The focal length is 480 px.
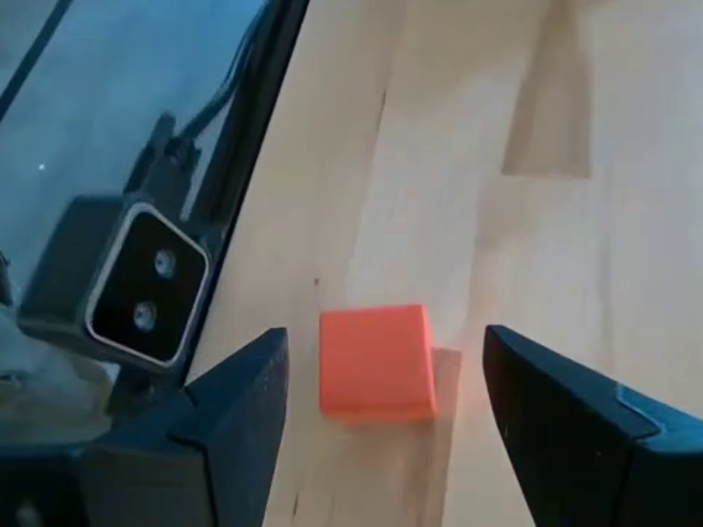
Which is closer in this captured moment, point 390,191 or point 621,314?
point 621,314

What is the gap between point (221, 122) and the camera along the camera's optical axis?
8.35 inches

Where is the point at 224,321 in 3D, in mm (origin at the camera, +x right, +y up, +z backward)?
(-47, -21, -175)

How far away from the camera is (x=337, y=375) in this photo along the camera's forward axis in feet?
0.43

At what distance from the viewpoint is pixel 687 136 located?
0.564ft

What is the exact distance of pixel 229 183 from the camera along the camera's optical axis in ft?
0.66

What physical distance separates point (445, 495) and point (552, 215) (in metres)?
0.10

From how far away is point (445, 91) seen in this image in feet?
0.66

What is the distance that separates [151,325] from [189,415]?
9.1 cm

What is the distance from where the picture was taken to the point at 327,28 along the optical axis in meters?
0.23

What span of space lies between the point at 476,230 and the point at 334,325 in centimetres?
6.8

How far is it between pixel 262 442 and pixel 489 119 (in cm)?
15.8

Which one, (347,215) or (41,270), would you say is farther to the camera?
(347,215)

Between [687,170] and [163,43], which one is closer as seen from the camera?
[687,170]

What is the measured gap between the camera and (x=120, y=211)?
0.14m

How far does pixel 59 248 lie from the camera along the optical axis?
13.4cm

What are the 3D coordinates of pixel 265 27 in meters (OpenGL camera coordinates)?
(-0.044, 0.121, -0.241)

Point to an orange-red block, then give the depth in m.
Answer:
(378, 363), 0.129 m
